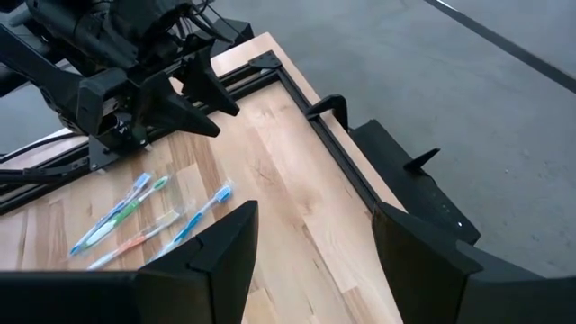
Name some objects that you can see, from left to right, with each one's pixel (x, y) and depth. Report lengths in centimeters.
blue toothbrush: [139, 184], 55.4 cm
green toothbrush: [159, 184], 54.8 cm
blue toothbrush: [225, 192], 50.3 cm

